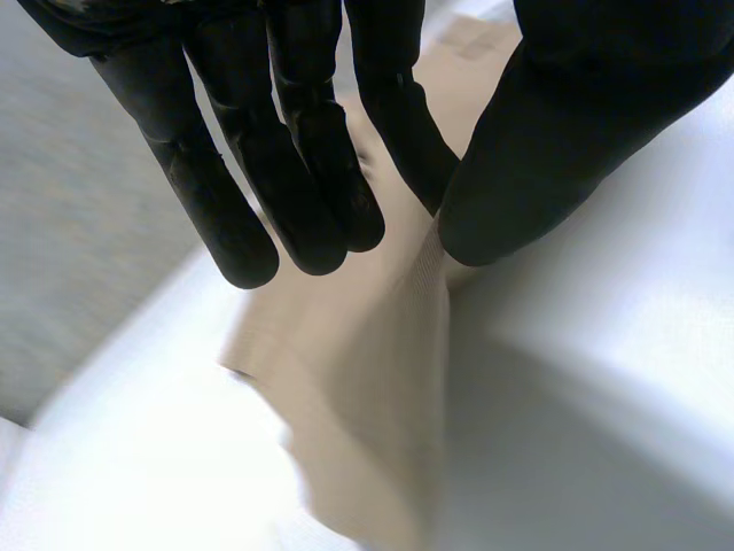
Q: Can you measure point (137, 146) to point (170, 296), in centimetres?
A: 22.3 centimetres
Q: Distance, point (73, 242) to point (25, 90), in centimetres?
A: 20.2 centimetres
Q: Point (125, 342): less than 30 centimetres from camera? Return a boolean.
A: False
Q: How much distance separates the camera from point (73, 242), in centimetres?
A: 63.6 centimetres
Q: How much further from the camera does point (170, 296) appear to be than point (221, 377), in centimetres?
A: 26.2 centimetres
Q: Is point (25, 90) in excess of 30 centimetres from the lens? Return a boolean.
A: True
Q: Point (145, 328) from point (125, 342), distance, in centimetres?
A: 4.1 centimetres
